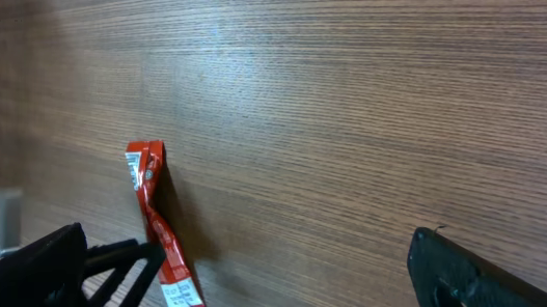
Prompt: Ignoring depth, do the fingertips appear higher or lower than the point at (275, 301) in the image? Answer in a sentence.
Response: In the image, the fingertips appear higher than the point at (275, 301).

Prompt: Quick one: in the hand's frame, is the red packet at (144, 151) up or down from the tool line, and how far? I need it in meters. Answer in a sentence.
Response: It's 0.071m down.

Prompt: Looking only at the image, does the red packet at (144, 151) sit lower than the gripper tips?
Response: No.

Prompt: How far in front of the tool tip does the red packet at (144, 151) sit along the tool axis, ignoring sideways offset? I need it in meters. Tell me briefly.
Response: 0.174m.

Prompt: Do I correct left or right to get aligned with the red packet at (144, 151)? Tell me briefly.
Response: From what I can see, left.

